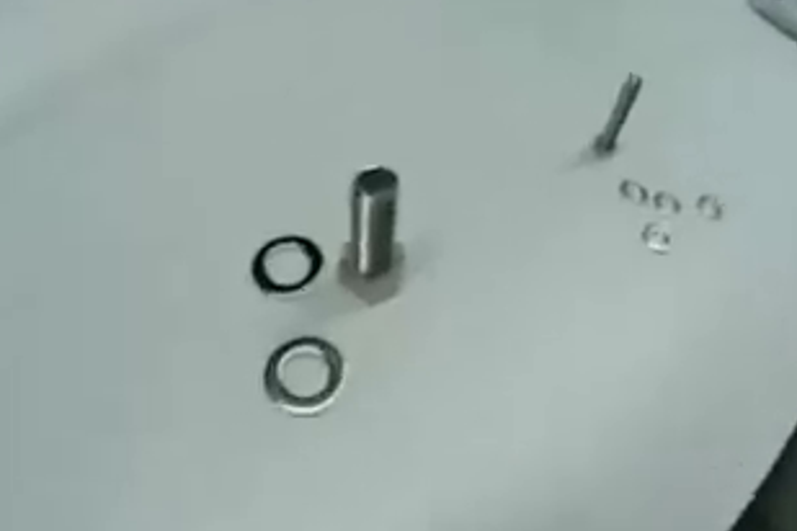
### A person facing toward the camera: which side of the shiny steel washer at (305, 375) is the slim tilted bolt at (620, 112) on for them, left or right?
left

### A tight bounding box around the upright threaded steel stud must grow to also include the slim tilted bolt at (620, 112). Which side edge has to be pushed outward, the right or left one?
right

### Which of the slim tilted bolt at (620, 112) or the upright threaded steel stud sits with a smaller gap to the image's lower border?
the upright threaded steel stud

